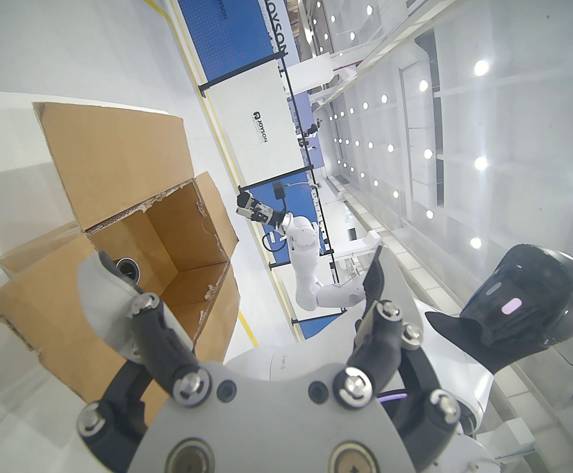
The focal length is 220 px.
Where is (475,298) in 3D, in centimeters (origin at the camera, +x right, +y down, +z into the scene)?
(44.1, 12.8, 44.4)

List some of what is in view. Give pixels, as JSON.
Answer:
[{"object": "cylinder", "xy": [126, 267]}]

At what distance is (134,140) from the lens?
0.276 meters

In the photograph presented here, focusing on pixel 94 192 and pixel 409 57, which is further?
pixel 409 57

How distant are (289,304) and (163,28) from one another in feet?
13.792

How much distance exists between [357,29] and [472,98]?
11.846 ft

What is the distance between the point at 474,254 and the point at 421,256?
156.0 cm

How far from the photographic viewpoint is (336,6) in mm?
5546

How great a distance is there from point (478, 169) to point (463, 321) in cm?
535.1

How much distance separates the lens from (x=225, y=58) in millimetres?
2482

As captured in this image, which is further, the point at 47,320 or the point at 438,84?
the point at 438,84

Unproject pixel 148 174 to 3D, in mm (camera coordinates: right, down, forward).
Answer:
(-183, -96, 308)

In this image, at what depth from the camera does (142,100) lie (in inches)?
60.86

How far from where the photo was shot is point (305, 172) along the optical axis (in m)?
3.066

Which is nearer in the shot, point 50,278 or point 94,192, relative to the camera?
point 50,278

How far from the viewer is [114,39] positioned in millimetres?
1356

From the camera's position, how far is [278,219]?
0.696 meters

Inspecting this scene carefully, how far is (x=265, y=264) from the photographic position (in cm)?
362.3
